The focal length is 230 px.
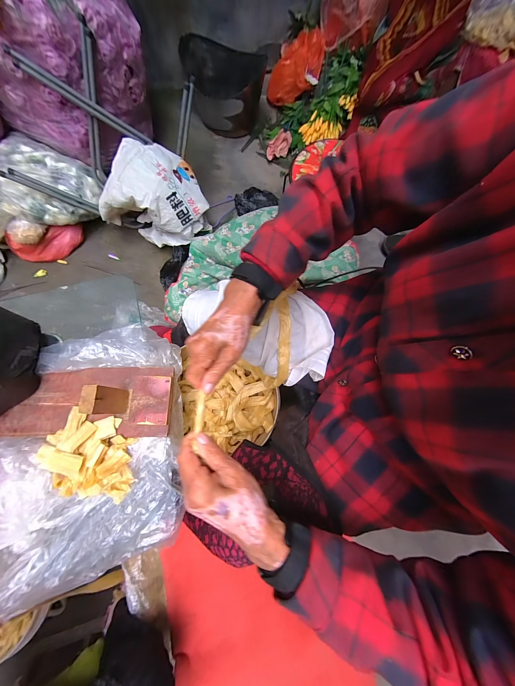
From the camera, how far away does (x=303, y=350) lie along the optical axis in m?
0.43

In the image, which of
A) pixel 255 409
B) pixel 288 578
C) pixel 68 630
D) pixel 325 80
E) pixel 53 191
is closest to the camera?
pixel 288 578

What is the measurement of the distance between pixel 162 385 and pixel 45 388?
206 mm

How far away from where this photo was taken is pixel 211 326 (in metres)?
0.26

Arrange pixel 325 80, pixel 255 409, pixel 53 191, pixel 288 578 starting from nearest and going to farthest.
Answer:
pixel 288 578 → pixel 255 409 → pixel 53 191 → pixel 325 80

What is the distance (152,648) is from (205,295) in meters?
0.73

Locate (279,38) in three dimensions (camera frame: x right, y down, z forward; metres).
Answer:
(0.105, -1.497, 1.171)

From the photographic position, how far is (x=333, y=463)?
0.38m

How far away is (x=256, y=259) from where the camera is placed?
27.5 centimetres

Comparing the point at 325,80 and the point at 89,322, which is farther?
the point at 325,80

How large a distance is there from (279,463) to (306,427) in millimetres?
80

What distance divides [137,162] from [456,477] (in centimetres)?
104.7

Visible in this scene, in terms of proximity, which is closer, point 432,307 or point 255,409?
point 432,307

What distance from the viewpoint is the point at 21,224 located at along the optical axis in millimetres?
815

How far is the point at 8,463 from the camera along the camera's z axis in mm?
316

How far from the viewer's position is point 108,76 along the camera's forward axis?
0.77m

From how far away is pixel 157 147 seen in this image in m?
0.77

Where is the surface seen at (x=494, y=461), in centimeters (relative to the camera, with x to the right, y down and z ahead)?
(18.4, 9.2, 18.1)

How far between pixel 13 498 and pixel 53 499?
4.8cm

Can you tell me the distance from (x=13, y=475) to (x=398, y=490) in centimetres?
55.5

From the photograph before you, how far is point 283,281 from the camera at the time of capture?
0.29 meters

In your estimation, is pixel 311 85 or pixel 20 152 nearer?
pixel 20 152

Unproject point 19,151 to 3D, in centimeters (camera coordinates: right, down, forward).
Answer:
(-85.9, -69.0, 82.4)
